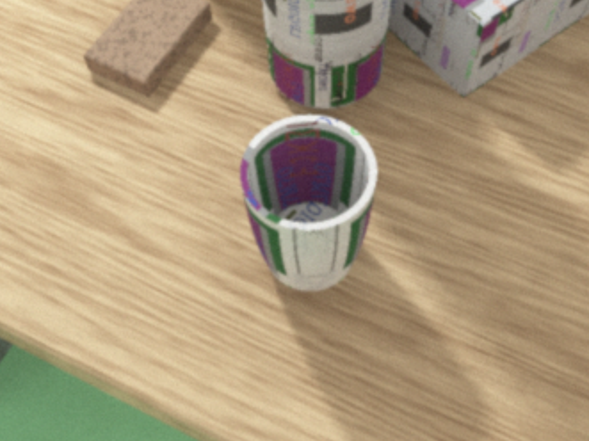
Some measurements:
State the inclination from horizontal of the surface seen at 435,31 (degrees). 90°
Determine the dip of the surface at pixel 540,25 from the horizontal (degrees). 90°
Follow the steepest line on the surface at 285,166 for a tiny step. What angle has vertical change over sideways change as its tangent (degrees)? 87°
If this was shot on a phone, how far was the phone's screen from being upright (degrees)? 60°
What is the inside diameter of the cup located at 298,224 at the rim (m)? 0.042 meters
